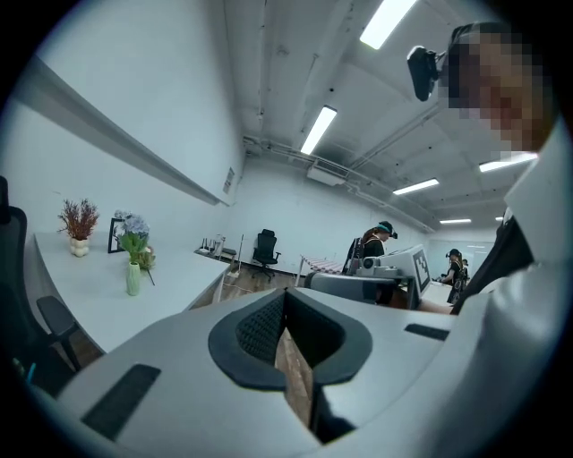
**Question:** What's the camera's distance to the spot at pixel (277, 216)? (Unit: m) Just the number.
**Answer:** 3.6

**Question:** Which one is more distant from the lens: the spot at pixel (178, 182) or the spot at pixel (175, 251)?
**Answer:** spot at pixel (178, 182)

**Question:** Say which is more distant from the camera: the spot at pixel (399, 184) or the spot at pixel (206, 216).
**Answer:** spot at pixel (399, 184)

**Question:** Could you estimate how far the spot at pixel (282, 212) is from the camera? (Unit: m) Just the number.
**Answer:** 3.6

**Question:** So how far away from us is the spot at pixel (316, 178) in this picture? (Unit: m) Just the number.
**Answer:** 3.5

